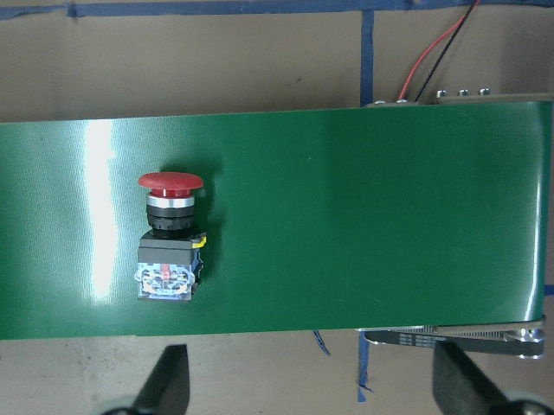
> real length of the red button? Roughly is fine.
37 millimeters.
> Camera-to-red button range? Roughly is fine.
247 millimeters.
